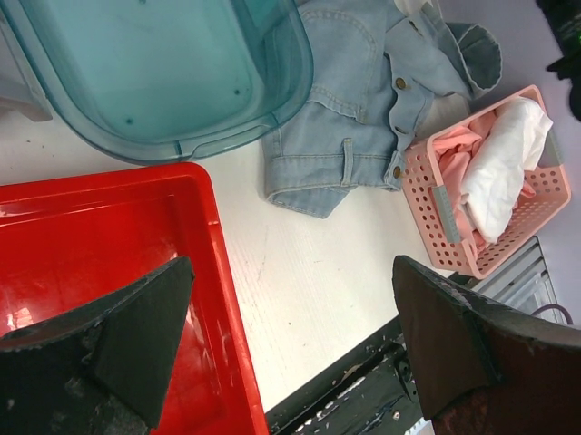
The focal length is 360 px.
fingertips—the denim distance, in inches?
12.4
